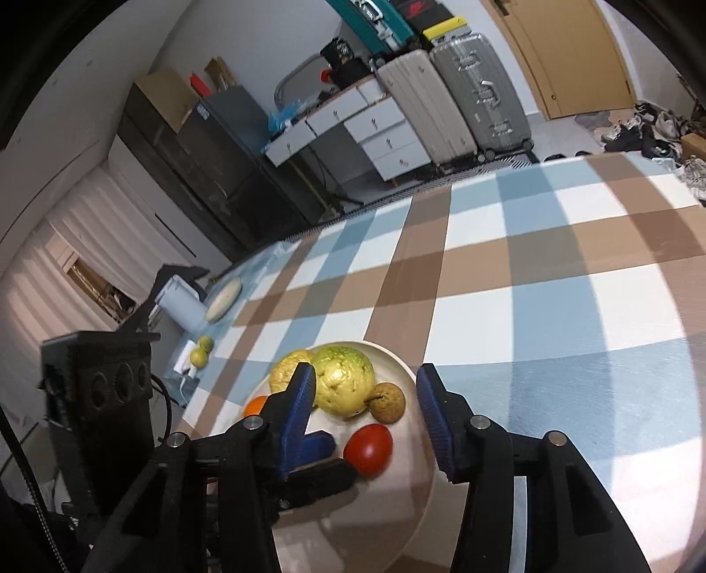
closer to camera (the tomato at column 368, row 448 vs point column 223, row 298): tomato at column 368, row 448
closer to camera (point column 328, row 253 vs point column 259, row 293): point column 328, row 253
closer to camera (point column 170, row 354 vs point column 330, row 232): point column 330, row 232
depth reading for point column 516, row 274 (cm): 19.6
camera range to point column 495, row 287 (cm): 20.1
